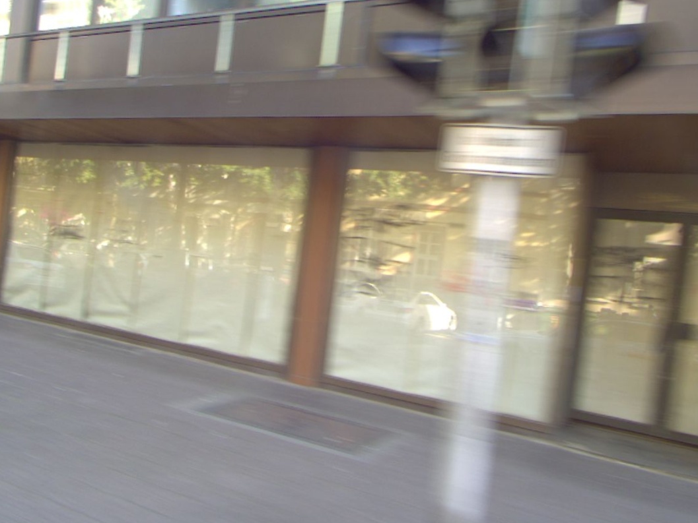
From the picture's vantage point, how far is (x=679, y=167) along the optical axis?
23.2ft

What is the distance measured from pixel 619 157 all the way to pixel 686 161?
0.62 metres

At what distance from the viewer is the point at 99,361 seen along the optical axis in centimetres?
751

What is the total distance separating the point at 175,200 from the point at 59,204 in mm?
2345

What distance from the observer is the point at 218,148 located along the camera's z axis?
27.8ft

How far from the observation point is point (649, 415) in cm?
710

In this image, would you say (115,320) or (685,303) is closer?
(685,303)

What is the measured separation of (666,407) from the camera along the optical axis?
22.9 ft

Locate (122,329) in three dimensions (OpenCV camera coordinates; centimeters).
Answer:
(-320, 92, 890)

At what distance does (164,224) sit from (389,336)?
3.58 metres

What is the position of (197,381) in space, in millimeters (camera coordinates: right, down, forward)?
(-1682, 1273, 7012)

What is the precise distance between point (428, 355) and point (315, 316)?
1.40 meters

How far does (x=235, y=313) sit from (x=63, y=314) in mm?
3164

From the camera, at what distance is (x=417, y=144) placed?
723 cm

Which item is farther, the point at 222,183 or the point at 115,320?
the point at 115,320

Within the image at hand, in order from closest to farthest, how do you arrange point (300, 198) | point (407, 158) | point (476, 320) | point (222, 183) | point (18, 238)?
point (476, 320)
point (407, 158)
point (300, 198)
point (222, 183)
point (18, 238)

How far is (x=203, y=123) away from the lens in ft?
24.4

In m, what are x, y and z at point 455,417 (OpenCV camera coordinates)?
(1.09, 1.58, 6.88)

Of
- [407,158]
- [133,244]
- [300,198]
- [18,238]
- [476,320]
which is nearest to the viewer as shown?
[476,320]

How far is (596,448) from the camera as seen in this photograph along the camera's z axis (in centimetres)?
651

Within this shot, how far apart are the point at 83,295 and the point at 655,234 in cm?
755

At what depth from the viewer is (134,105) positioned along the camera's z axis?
288 inches

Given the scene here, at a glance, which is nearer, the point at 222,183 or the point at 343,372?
the point at 343,372
